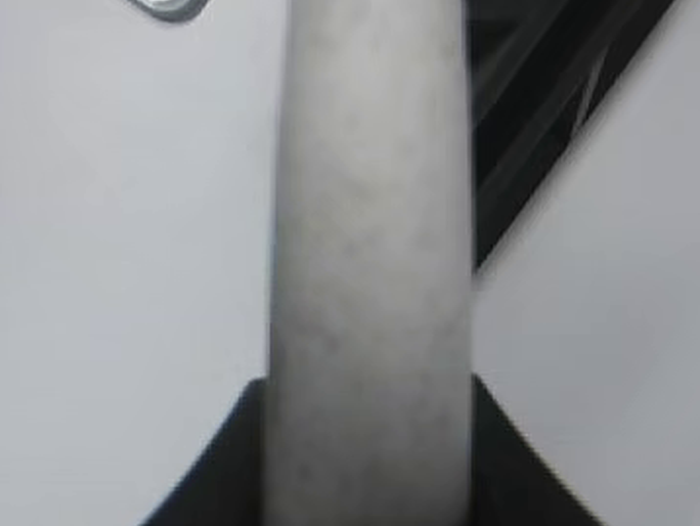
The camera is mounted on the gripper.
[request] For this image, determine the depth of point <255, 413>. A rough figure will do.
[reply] About 4in.
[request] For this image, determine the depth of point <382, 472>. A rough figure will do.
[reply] About 3in.
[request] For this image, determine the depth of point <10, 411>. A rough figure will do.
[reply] About 15in.
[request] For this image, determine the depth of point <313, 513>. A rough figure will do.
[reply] About 3in.
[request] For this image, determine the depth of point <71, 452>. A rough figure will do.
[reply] About 15in.
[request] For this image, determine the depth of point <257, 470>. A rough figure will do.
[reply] About 4in.
